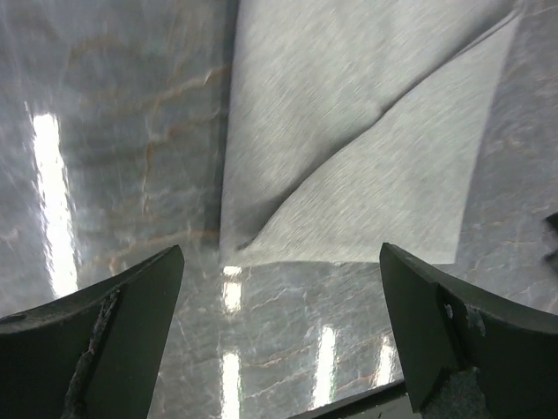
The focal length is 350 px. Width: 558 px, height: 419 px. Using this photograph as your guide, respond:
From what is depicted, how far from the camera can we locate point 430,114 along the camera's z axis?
28.2cm

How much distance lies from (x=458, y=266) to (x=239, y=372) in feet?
0.804

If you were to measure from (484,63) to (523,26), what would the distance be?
62 millimetres

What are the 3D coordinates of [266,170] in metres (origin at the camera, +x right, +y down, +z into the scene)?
(-0.007, -0.024, 0.212)

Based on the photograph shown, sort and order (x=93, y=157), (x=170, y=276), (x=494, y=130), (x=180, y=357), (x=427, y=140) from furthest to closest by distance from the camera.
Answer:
1. (x=494, y=130)
2. (x=427, y=140)
3. (x=180, y=357)
4. (x=93, y=157)
5. (x=170, y=276)

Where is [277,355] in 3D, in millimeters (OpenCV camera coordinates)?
(-1, 120, 283)

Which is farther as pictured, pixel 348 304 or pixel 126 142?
pixel 348 304

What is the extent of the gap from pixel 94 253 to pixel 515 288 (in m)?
0.457

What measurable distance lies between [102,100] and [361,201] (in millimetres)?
177

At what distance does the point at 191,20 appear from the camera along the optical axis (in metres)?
0.196

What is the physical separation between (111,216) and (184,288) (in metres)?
0.067

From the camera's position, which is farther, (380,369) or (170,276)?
(380,369)

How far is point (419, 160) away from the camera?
0.284 m

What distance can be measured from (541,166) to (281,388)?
36.2 centimetres

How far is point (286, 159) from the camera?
0.719ft

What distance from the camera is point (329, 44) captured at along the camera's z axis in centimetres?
22.2

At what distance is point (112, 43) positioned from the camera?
0.601 ft

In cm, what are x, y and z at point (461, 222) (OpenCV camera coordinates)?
(16.6, 1.2, 31.0)

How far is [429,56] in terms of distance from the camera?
270 millimetres

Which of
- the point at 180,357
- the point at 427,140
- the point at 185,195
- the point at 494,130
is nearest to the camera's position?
the point at 185,195

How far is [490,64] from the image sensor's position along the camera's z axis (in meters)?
0.297

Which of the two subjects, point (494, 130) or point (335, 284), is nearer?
point (335, 284)

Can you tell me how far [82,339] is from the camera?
7.7 centimetres
